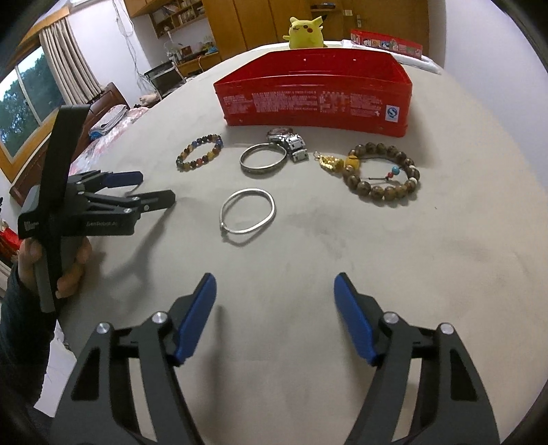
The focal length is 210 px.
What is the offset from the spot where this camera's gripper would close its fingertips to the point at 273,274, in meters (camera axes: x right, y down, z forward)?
(-0.002, -0.004, 0.008)

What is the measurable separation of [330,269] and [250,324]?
6.2 cm

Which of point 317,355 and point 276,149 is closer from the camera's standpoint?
point 317,355

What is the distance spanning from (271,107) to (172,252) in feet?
0.66

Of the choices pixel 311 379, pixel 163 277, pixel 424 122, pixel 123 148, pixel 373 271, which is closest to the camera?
pixel 311 379

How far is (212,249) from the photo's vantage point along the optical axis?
0.16 metres

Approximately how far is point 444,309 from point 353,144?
0.589 feet

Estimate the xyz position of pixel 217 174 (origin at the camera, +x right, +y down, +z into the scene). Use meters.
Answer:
(-0.060, -0.053, 0.211)

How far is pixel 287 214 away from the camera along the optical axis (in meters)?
0.16

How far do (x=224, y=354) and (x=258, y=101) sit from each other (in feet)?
0.86

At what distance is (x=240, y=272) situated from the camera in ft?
0.47

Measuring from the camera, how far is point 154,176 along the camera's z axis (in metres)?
0.24

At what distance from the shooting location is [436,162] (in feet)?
0.55

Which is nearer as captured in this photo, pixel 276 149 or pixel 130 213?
pixel 130 213

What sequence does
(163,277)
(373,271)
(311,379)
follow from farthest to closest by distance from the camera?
(163,277) → (373,271) → (311,379)

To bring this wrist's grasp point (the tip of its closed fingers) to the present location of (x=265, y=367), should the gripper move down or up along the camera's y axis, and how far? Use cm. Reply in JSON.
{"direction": "down", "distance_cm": 4.7}

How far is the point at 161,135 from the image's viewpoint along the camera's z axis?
322 millimetres

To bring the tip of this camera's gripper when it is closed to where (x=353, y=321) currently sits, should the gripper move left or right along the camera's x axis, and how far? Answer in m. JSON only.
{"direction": "right", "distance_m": 0.034}

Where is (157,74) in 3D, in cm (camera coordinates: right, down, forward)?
(-132.6, -169.7, 162.6)

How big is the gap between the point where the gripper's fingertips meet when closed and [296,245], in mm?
31

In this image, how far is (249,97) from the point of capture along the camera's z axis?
0.23 meters

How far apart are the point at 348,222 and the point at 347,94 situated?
0.470 ft

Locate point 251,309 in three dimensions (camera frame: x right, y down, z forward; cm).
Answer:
(-1.5, 5.4, 12.5)

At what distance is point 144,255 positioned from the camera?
16.7cm

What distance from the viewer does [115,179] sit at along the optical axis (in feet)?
0.67

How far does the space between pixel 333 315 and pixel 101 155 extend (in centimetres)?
61.3

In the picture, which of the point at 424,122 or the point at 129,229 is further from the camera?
the point at 424,122
